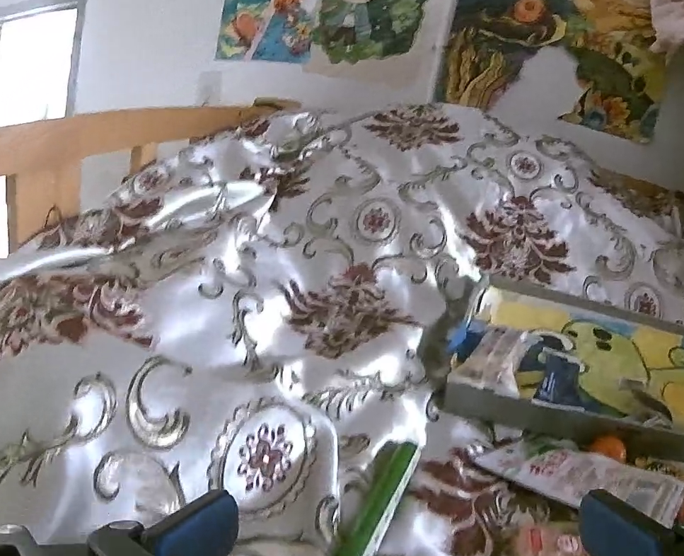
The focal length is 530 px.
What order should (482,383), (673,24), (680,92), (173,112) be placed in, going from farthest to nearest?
1. (680,92)
2. (673,24)
3. (173,112)
4. (482,383)

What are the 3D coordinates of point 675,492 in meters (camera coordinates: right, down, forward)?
(0.241, 0.149, 0.305)

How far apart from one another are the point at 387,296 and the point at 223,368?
26.6 centimetres

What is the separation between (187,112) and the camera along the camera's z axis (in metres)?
0.85

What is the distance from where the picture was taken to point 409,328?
518 millimetres

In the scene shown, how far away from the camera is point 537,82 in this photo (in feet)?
3.66

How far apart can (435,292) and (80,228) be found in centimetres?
42.6

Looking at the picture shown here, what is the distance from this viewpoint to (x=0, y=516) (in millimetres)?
209

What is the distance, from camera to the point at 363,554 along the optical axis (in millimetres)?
256

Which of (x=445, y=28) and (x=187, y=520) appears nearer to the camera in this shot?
(x=187, y=520)

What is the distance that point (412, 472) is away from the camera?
339 millimetres

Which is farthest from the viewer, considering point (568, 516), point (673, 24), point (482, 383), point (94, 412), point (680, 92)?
point (680, 92)

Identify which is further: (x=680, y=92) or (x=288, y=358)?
(x=680, y=92)

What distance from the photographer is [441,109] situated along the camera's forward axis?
36.69 inches

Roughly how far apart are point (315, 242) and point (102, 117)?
0.33 m

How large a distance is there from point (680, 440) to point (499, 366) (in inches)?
7.05

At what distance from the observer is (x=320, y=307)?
0.58m

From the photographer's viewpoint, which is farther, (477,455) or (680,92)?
(680,92)

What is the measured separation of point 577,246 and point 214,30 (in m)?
1.05

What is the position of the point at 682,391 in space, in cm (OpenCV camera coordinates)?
(38.0, 11.6, 49.4)

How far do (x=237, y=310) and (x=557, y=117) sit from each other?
97.8cm

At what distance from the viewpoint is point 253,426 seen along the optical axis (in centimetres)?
31.1

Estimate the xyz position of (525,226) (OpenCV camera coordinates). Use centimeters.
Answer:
(25.9, -7.9, 72.7)
